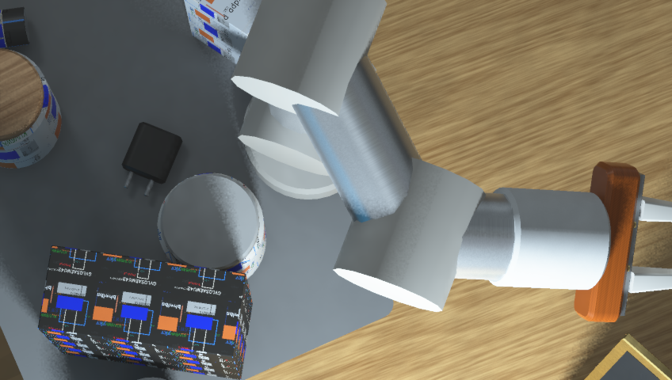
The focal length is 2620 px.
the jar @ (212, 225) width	0.09 metres
